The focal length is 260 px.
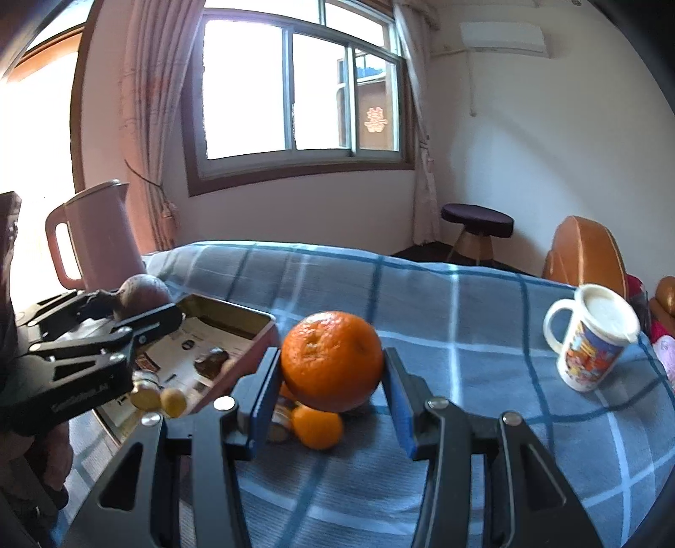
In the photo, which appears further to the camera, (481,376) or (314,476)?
(481,376)

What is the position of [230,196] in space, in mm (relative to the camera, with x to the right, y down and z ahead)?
(-484, -448, 1138)

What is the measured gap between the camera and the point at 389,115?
6.021 feet

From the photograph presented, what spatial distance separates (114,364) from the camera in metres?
0.080

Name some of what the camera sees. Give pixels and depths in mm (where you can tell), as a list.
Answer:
- blue checked cloth (422, 295): 309 mm
- white printed mug (591, 337)
- stool (477, 228): 1649 mm
- tray (236, 312): 286 mm

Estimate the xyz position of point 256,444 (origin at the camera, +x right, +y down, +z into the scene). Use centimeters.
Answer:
(-2.3, 4.8, 6.6)

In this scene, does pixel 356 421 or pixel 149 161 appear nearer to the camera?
pixel 356 421

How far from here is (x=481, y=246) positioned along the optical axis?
5.630ft

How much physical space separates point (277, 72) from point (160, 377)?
160.1 cm

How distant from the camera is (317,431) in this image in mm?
168

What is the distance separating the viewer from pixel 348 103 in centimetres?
147.1

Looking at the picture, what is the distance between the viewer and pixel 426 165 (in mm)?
2013

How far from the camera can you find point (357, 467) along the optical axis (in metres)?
0.157

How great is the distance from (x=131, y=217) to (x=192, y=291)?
2.665ft

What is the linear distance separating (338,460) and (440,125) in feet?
8.748

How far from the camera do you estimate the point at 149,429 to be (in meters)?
0.055

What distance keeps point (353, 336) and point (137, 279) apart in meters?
0.146

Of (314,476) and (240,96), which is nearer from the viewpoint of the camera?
(314,476)
